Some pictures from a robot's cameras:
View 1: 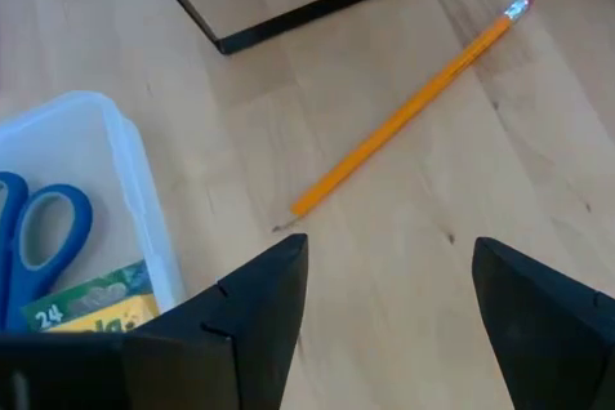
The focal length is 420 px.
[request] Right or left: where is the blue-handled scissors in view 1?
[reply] Left.
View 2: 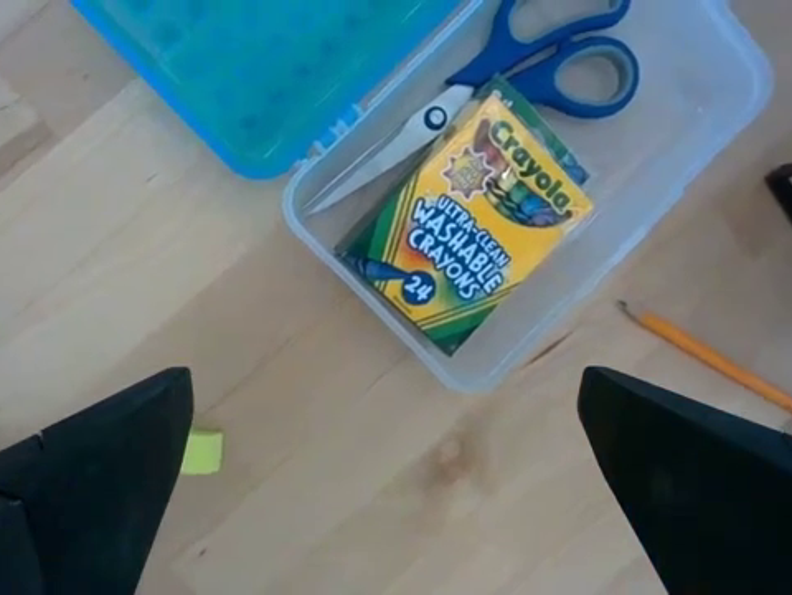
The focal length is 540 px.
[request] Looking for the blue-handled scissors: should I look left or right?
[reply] Right.
